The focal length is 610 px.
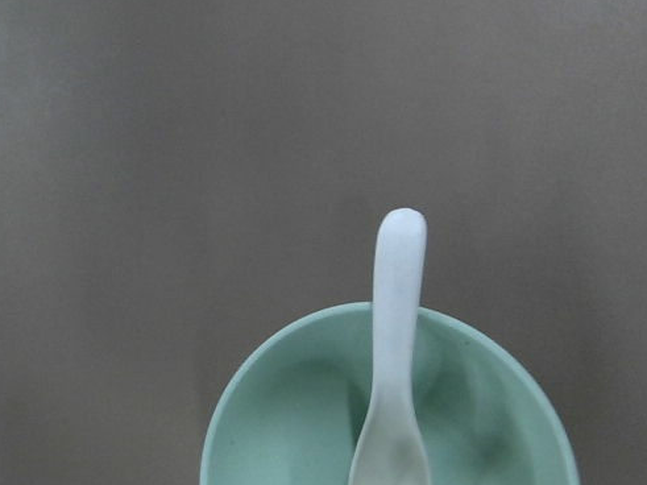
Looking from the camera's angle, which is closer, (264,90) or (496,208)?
(496,208)

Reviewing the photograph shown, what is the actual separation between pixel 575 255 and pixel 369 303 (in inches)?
3.92

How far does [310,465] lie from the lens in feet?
0.834

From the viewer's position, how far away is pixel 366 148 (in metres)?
0.293

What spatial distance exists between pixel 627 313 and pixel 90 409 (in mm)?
254

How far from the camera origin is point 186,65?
0.325 meters

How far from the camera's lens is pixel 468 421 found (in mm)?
245

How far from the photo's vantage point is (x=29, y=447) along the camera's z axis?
1.006 feet

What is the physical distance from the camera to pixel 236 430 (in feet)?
0.768

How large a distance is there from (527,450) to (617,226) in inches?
4.12

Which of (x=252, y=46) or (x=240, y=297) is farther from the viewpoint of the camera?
(x=252, y=46)

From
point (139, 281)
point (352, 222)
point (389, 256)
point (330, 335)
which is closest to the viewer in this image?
point (389, 256)

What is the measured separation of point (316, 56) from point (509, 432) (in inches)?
7.75

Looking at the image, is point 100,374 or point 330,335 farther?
point 100,374

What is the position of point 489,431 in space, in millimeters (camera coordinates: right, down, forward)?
(65, 74, 239)

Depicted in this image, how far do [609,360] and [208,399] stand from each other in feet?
0.585

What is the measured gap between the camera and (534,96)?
0.279 m

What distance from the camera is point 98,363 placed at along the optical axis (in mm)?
306

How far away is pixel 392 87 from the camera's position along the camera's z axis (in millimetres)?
296

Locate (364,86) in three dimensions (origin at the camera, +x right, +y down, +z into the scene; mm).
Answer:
(20, -76, 299)

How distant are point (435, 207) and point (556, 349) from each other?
0.263 ft

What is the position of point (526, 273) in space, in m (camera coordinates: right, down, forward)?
(0.088, 0.013, 0.266)

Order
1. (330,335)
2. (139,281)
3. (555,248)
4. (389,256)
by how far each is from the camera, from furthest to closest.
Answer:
(139,281) → (555,248) → (330,335) → (389,256)
